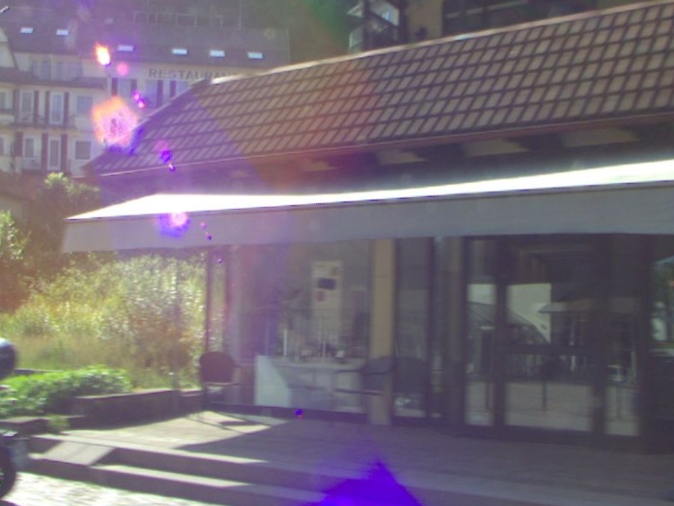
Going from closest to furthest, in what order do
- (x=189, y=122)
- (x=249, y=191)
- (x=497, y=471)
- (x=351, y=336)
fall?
1. (x=497, y=471)
2. (x=249, y=191)
3. (x=189, y=122)
4. (x=351, y=336)

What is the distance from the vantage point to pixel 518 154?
34.5 ft

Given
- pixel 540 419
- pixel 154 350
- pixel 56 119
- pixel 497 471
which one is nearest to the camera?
pixel 497 471

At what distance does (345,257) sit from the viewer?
1308 cm

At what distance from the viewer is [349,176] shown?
10255 millimetres

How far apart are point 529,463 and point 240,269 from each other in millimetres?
6020

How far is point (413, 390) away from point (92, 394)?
155 inches

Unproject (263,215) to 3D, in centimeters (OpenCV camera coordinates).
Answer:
(-70, -33, 842)

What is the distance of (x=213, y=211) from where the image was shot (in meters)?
8.66

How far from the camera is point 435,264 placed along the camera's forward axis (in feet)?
35.4

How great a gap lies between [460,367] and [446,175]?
2.86 m

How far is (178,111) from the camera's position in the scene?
12222 mm

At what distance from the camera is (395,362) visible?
420 inches

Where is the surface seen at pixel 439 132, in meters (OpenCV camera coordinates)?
(1.02, -1.16, 9.42)

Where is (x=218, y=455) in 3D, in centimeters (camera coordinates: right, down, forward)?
(-107, 175, 796)

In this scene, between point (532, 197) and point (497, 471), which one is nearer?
point (532, 197)

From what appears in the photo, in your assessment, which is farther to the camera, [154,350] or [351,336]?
[154,350]

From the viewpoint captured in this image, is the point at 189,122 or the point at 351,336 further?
the point at 351,336

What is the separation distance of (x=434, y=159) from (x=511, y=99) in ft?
3.64

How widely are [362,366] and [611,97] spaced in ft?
14.6

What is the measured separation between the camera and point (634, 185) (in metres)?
6.84

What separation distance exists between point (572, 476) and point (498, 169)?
3.00 m

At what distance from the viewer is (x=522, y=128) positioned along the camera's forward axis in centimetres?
903
